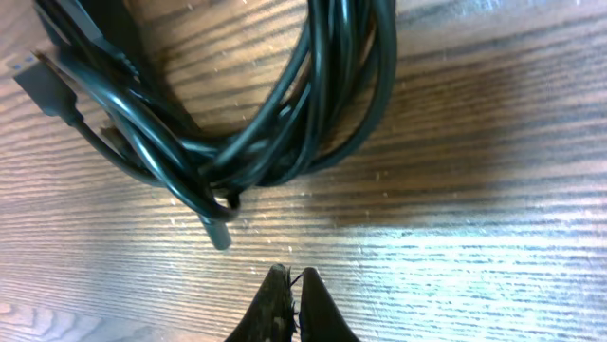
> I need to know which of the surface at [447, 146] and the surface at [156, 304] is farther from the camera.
the surface at [156, 304]
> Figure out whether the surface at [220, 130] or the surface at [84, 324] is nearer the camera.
the surface at [220, 130]
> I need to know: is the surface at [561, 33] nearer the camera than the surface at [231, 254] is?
yes
